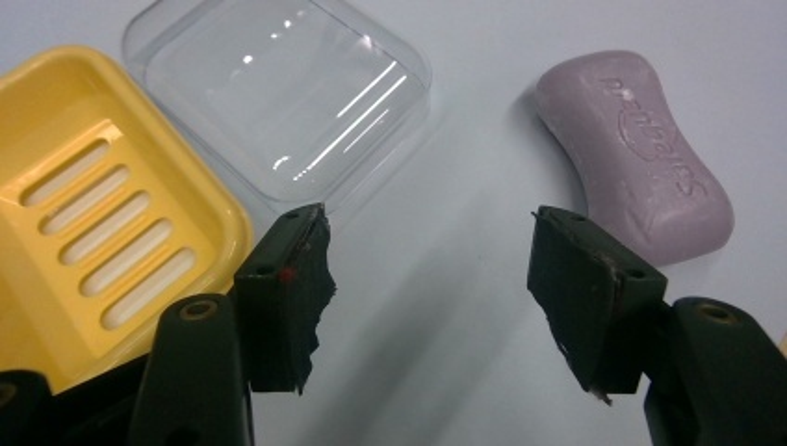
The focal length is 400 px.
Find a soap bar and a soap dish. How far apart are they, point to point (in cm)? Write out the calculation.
Soap bar: pixel (637, 155), depth ~ 14.7 cm
Soap dish: pixel (88, 231), depth ~ 16.6 cm
Gap across the image ~ 21.9 cm
Depth gap = 16.6 - 14.7 = 1.9 cm
Straight-line distance = sqrt(gap across the image**2 + depth gap**2) = sqrt(21.9**2 + 1.9**2) = 22.0 cm
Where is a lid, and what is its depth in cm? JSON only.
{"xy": [279, 99], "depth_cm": 19.5}
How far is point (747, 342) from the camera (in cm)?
6.1
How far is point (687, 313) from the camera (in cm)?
6.7
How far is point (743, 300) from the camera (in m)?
0.159
